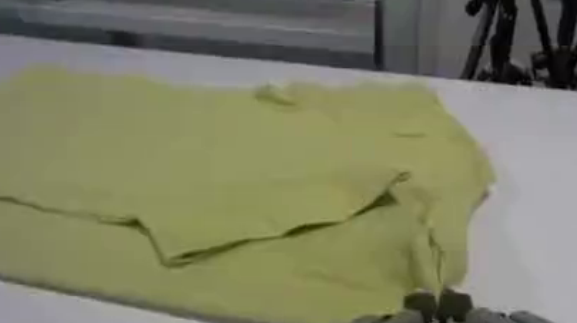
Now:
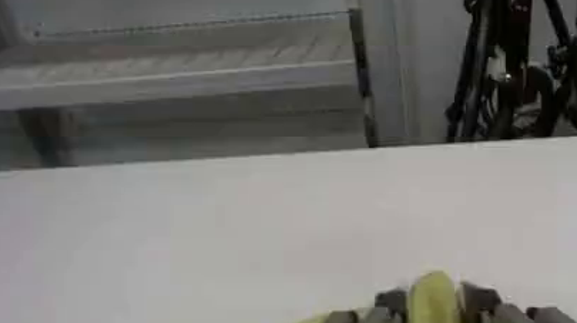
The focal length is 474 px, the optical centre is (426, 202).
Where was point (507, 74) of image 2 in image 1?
[493, 68]
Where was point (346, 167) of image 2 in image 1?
[339, 77]
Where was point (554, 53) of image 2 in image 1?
[536, 58]
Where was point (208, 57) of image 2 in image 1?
[265, 17]
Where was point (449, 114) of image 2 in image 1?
hidden
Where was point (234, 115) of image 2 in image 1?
hidden
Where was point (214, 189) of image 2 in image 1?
[259, 75]
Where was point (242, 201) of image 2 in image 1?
[274, 81]
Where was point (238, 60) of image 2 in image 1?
[287, 23]
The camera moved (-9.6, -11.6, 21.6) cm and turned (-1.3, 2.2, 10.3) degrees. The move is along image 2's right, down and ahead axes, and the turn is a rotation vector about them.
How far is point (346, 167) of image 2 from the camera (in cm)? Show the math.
Match in image 1: (339, 77)
Lens distortion: small
Corrected for the turn = (339, 77) rotated by (1.3, -2.2, -10.3) degrees = (297, 84)
Disparity in y = 84 - 167 = -83 px
Pixels from centre = 84 - 202 = -118 px
Depth = (focal length * move down - pixels from centre * move ahead) / disparity = (474 * (-11.6) - (-118) * 21.6) / (-83) = (-5498.4 - (-2548.8)) / (-83) = -2949.6 / (-83) = 35.5 cm
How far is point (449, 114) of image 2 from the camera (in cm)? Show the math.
Match in image 1: hidden, so can't triangulate
Estimated depth ≈ 118.5 cm
